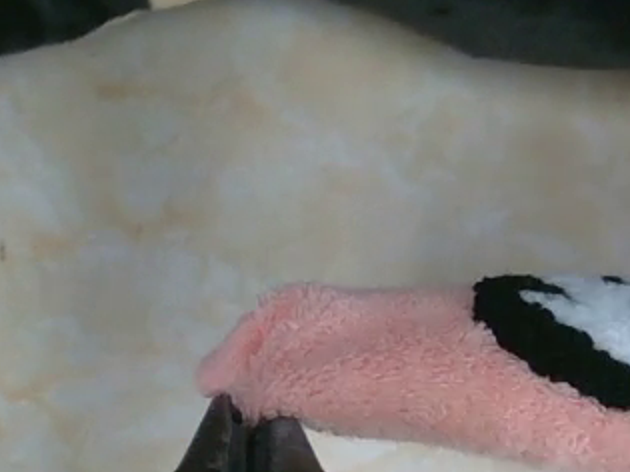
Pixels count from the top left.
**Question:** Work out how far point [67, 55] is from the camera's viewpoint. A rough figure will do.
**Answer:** 36 centimeters

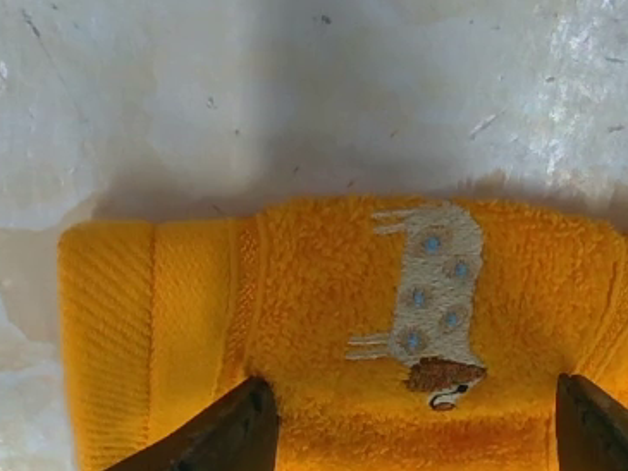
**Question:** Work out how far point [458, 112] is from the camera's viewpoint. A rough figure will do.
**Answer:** 13 centimeters

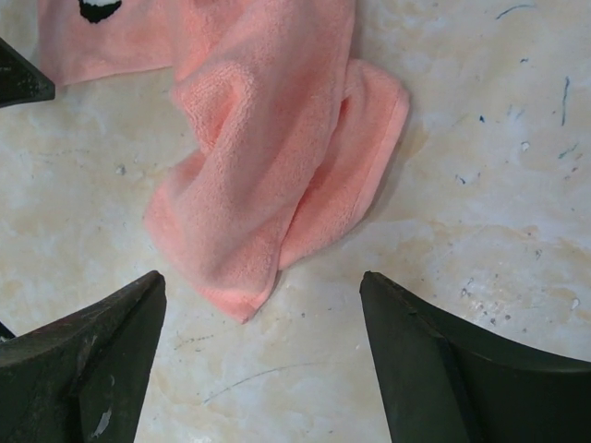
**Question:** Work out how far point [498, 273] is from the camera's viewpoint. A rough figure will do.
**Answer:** 22 centimeters

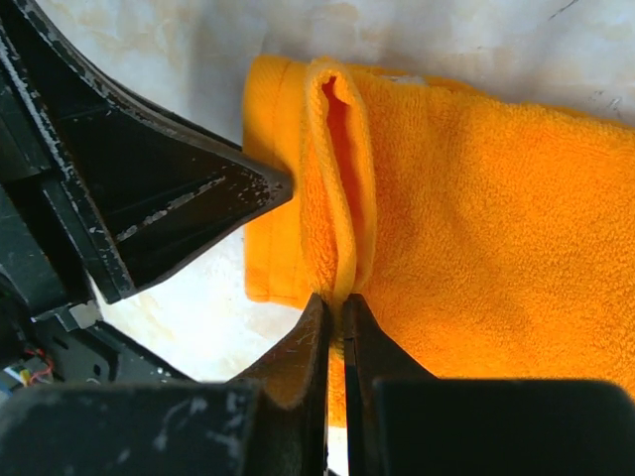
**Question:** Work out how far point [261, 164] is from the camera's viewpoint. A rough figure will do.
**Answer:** 17 centimeters

